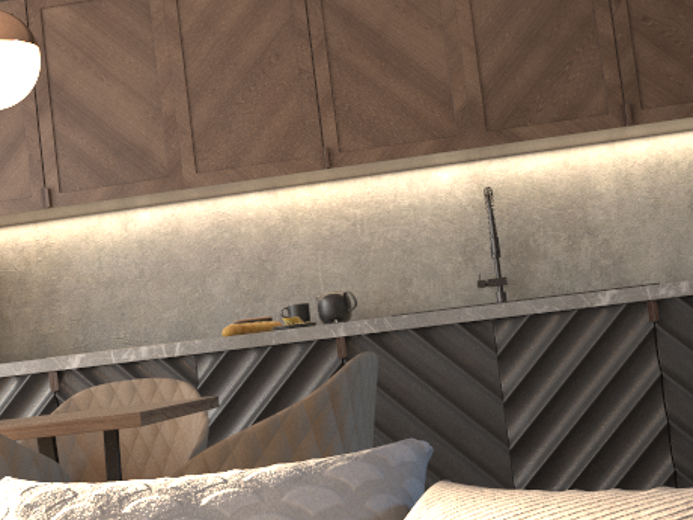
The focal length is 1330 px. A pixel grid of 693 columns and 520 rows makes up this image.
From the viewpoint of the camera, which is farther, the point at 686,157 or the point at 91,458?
the point at 686,157

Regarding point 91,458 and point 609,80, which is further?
point 609,80

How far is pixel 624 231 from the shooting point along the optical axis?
5350 mm

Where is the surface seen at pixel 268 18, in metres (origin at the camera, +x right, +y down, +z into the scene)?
(-0.31, -0.94, 5.20)

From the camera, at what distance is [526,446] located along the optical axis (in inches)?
188

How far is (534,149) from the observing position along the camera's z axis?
17.5ft

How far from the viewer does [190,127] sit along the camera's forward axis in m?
5.20

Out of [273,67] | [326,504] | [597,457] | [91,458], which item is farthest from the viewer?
[273,67]

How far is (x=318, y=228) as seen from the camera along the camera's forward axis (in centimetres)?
548

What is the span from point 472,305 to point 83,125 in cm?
172

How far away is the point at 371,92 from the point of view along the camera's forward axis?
16.9 feet

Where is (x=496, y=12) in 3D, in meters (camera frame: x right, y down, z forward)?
(0.56, -0.94, 5.11)

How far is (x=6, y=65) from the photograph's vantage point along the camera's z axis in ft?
9.96

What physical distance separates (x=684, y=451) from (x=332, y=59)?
6.38ft

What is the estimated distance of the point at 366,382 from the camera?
113 inches

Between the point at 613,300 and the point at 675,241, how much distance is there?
2.32 ft

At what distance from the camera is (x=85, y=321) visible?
18.3 feet

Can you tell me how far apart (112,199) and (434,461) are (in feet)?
5.34

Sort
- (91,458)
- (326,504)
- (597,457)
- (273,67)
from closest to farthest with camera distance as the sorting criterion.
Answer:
1. (326,504)
2. (91,458)
3. (597,457)
4. (273,67)

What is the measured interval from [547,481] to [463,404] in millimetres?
397

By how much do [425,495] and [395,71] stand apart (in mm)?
3901

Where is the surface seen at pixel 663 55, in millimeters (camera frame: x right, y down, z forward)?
(1167, -758, 5030)
